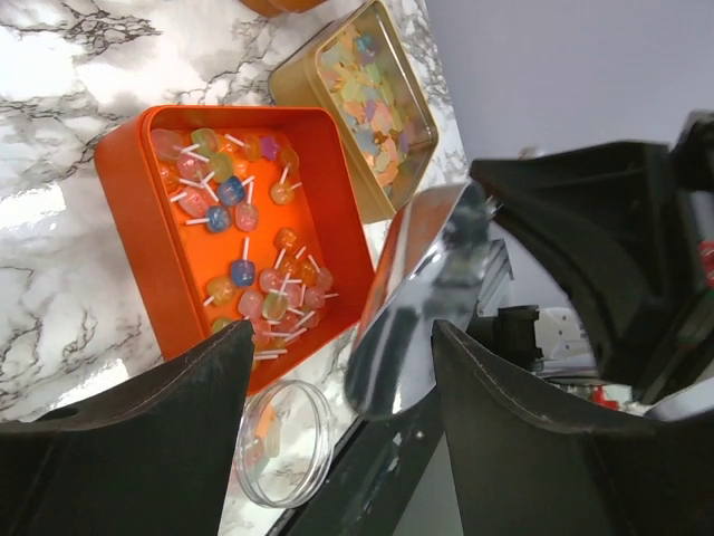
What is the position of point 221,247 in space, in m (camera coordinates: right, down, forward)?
(-0.106, -0.020, 0.334)

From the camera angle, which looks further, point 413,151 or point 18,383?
point 413,151

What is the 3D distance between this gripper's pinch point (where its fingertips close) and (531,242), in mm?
105

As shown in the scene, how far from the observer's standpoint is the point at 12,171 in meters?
0.23

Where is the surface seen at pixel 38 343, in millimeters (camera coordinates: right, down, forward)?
(-173, 38, 233)

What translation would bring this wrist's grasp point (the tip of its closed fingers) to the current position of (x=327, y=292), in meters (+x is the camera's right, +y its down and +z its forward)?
(-0.026, -0.001, 0.279)

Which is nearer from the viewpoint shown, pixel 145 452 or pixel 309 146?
pixel 145 452

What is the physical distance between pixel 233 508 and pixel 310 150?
11.75 inches

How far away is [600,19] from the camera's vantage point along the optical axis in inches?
25.85

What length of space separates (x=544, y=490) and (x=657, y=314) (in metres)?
0.10

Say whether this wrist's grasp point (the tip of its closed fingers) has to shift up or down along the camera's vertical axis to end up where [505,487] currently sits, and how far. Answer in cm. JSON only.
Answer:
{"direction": "down", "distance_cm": 1.8}

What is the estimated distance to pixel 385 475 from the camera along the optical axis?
475 mm

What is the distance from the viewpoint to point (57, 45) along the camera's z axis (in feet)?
0.84

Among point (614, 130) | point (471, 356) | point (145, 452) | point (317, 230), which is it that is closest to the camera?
point (145, 452)

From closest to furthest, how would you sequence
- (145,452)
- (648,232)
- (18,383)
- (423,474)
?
1. (145,452)
2. (648,232)
3. (18,383)
4. (423,474)

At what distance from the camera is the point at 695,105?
0.64 m

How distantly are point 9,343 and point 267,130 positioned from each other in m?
0.25

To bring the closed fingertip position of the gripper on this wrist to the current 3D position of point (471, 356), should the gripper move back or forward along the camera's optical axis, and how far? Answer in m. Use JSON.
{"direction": "back", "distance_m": 0.045}

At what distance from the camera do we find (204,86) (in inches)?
13.36

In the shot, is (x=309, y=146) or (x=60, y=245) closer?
(x=60, y=245)

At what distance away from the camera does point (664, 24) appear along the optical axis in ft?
2.05

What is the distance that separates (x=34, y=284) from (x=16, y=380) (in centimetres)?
5.0

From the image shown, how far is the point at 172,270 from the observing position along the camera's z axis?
25.4 cm

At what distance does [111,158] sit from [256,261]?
0.446 feet

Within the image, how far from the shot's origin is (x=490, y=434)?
0.08m

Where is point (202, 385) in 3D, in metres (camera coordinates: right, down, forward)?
(-0.036, 0.026, 0.101)

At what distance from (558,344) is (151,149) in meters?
0.49
